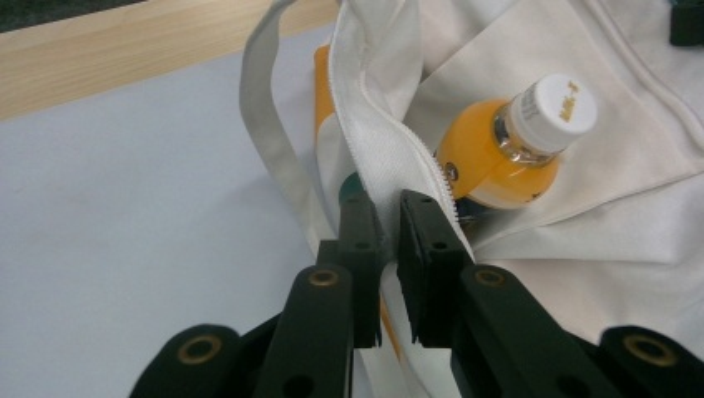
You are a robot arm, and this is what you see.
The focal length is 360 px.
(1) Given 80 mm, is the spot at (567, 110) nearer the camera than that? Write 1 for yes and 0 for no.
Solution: 0
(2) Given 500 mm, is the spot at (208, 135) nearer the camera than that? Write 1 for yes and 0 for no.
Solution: 1
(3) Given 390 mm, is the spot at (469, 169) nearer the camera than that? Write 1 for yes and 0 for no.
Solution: 1
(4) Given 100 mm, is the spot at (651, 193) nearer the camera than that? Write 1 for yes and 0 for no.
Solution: 0
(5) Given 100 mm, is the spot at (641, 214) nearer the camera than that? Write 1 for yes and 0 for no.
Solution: 0
